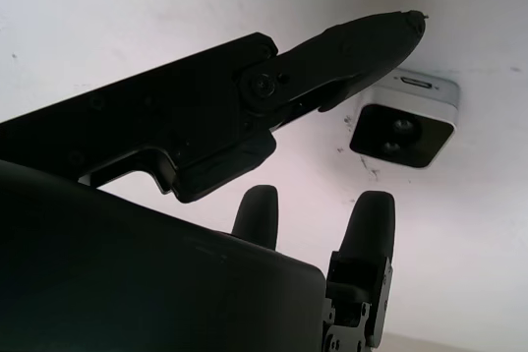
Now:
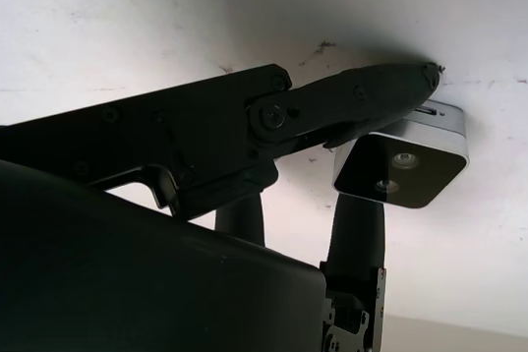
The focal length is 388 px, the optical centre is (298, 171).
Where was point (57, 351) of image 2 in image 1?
on the gripper
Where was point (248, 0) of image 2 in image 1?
[292, 1]
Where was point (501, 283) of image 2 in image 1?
[519, 293]
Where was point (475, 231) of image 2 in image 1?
[487, 227]
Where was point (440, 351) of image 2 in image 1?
out of view
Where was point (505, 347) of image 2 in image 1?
out of view
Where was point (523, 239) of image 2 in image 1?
out of view
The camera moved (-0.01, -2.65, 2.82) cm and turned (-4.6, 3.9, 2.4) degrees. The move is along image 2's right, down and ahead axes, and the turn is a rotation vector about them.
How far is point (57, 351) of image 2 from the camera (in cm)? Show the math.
Match in image 1: it moves with the camera, so can't triangulate
Depth ≈ 4.9 cm
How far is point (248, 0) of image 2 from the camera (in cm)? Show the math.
Match in image 1: (292, 1)
Lens distortion: small
Without the rotation = (292, 1) rotated by (4.6, -3.9, -2.4) degrees = (257, -37)
Disparity in y = -37 − 0 = -37 px
Pixels from centre = -37 − 171 = -208 px
Depth = (focal length × move down − pixels from centre × move ahead) ÷ disparity = (388 × (-2.65) − (-208) × 2.82) ÷ (-37) = (-1028.2 − (-586.56)) ÷ (-37) = -441.64 ÷ (-37) = 11.9 cm
